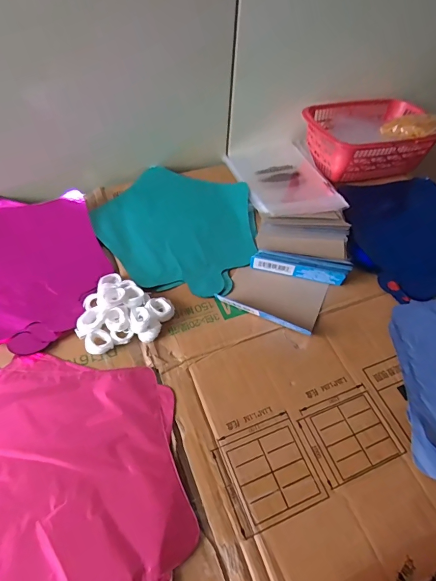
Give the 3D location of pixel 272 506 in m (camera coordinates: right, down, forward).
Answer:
(0.047, 0.187, 0.319)

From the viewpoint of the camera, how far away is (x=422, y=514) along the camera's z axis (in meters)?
0.325

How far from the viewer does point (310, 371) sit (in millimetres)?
393

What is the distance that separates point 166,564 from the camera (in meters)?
0.290

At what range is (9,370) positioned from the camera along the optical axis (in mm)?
377

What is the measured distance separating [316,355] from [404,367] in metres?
0.097

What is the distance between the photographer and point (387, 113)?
2.244 feet

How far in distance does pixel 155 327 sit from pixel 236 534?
0.208 metres

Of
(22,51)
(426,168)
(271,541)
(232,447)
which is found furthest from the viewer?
(426,168)

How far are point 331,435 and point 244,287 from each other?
193 mm

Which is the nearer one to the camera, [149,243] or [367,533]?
[367,533]

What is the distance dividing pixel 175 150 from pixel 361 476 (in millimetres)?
586

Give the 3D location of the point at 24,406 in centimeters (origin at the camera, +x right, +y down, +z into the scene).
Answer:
(-18.6, 11.1, 35.4)

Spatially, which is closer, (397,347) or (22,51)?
(397,347)

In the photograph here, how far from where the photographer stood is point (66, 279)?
0.454 metres

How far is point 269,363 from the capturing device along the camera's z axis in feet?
1.299

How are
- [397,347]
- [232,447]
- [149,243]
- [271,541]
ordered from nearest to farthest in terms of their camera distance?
[271,541] < [232,447] < [397,347] < [149,243]

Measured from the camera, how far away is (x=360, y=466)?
0.342 m

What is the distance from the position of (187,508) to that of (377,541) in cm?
16.2

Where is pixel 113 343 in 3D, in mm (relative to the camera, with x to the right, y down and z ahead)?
(-112, 56, 394)

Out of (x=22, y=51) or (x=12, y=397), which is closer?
(x=12, y=397)

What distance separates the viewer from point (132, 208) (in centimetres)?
54.5

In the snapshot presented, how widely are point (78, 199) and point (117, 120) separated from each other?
0.238 m
